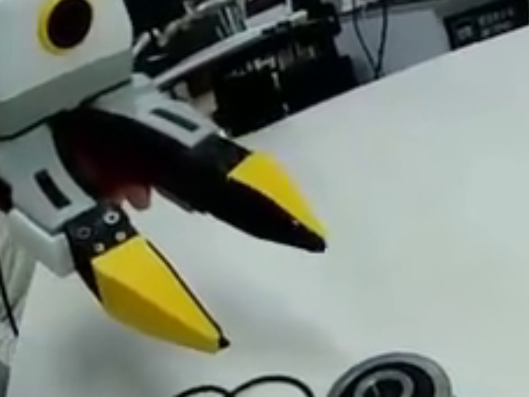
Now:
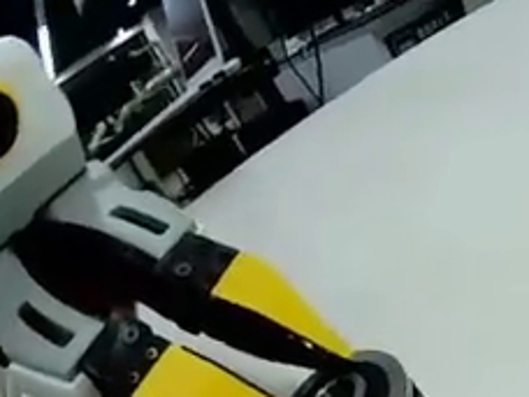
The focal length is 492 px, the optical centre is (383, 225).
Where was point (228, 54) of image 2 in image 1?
[296, 4]
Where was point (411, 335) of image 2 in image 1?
[448, 343]
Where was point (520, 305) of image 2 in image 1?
out of view
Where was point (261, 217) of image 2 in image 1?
[304, 178]
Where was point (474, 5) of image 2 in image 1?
out of view
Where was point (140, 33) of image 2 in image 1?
out of view
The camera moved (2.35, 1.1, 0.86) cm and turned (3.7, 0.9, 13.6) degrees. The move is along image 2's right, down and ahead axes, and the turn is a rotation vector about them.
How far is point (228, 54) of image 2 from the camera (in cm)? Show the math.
Match in image 1: (296, 4)
Lens distortion: too large to triangulate
Estimated depth ≈ 66.3 cm
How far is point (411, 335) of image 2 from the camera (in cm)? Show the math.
Match in image 1: (448, 343)
Lens distortion: small
With the camera's turn undone = (448, 343) rotated by (-3.7, -0.9, -13.6) degrees = (471, 358)
Parallax in x = 471 - 411 = 60 px
Pixels from centre = 471 - 383 = 88 px
Depth = (focal length · move right - pixels from centre · move ahead) / parallax = (492 · 2.35 - 88 · 0.86) / 60 = (1156.2 - 75.68) / 60 = 1080.52 / 60 = 18.0 cm
